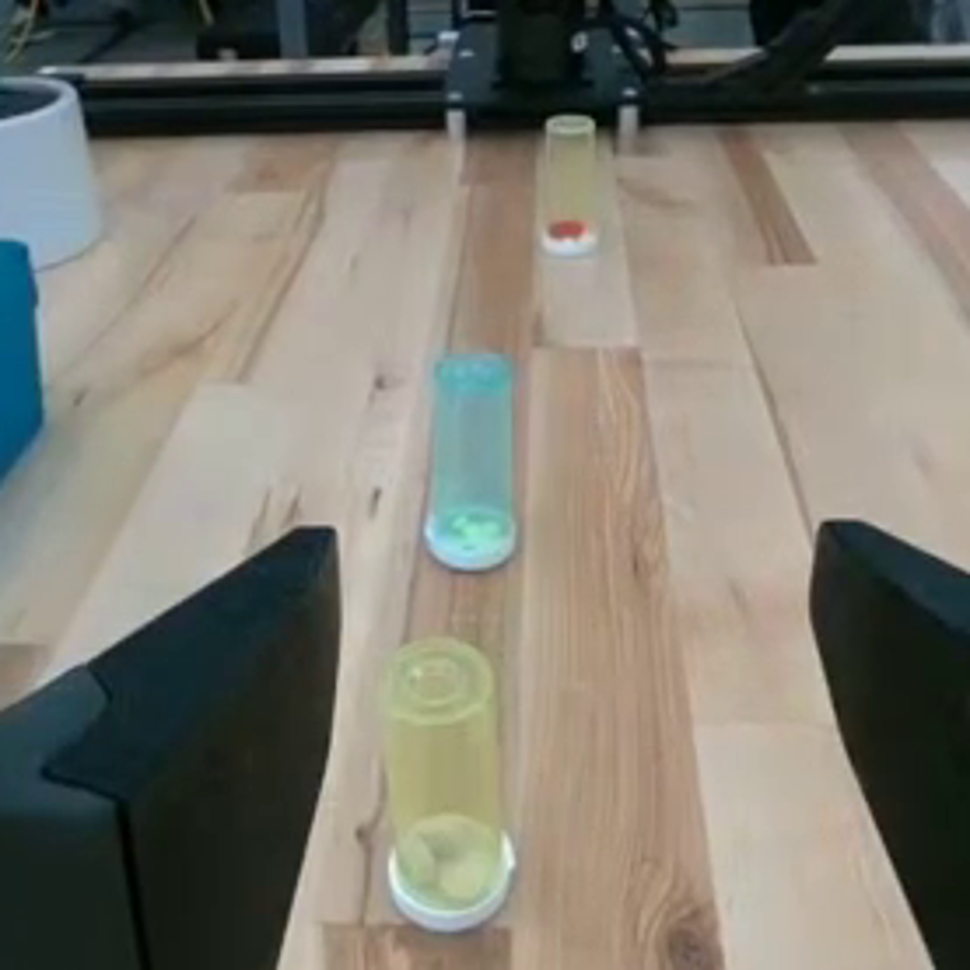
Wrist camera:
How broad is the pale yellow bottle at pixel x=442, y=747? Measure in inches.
0.9 in
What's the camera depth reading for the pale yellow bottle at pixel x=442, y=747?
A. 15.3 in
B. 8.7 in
B. 8.7 in
